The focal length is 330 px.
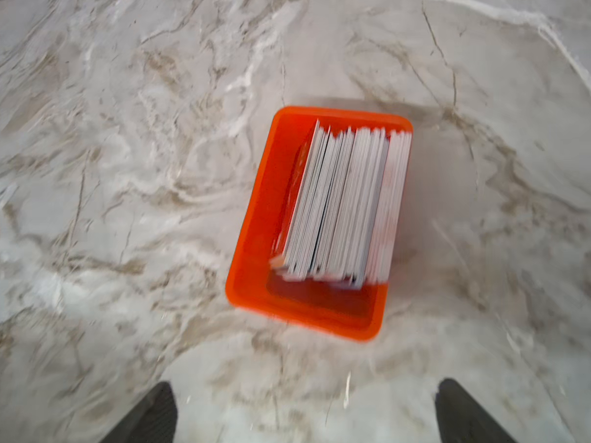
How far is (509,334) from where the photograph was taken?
0.634ft

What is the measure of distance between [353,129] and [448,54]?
0.383 feet

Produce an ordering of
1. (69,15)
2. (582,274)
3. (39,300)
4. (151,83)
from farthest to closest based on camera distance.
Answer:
(69,15), (151,83), (39,300), (582,274)

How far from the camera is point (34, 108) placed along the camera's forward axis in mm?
365

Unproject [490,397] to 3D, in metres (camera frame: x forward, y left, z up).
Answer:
(0.188, -0.112, -0.094)

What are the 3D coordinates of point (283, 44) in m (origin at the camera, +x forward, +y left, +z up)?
(0.300, 0.011, 0.154)

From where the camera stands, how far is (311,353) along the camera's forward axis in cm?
22.1

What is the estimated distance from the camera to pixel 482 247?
0.689ft

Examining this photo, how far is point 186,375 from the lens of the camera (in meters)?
0.240

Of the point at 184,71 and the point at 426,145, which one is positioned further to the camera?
the point at 184,71

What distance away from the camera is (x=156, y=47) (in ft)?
1.125

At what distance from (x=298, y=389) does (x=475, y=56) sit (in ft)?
0.862

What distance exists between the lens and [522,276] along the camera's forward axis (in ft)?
0.655

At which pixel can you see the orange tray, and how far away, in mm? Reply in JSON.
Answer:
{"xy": [266, 204], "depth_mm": 228}

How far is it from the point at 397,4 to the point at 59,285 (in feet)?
1.213

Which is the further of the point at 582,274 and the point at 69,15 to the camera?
the point at 69,15

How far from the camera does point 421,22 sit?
26.8 cm

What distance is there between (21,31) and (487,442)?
576 mm
